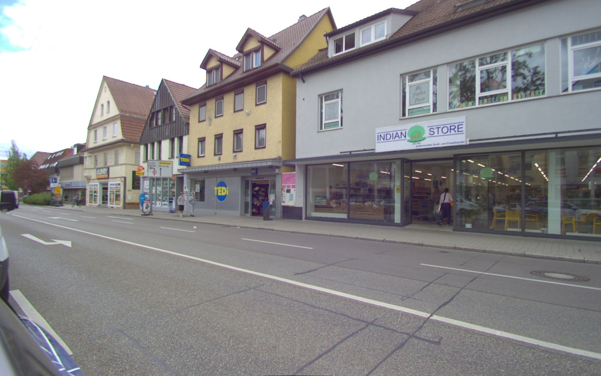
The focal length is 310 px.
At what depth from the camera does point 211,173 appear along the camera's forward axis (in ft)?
74.5

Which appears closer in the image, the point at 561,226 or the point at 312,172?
the point at 561,226

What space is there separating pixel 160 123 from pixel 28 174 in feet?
161

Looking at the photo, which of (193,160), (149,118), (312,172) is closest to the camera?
(312,172)

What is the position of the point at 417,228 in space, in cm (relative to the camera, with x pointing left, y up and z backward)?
(-512, -170, -1312)

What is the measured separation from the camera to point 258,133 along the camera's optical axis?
1993 centimetres

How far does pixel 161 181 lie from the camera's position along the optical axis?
2800cm

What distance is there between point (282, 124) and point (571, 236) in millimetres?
13837

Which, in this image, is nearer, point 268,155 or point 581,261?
point 581,261

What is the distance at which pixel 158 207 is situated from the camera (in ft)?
92.6

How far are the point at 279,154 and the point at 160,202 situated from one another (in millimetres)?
14960

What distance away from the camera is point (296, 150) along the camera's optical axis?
1933cm

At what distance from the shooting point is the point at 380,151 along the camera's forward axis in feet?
43.0

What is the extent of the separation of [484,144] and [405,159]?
366 centimetres

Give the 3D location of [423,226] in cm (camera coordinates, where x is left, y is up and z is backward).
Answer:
(-561, -167, -1374)

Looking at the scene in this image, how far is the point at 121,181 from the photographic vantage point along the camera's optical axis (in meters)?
33.6

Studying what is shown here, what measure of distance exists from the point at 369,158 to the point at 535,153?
6.39m

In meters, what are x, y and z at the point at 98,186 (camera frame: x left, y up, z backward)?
(24.35, 0.09, -38.44)

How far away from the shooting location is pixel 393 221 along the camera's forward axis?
1483cm

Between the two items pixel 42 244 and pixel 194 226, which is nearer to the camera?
pixel 42 244

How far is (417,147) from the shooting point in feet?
39.8

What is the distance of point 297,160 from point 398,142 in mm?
5268

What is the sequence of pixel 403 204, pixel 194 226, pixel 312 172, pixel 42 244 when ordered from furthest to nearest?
pixel 312 172, pixel 194 226, pixel 403 204, pixel 42 244
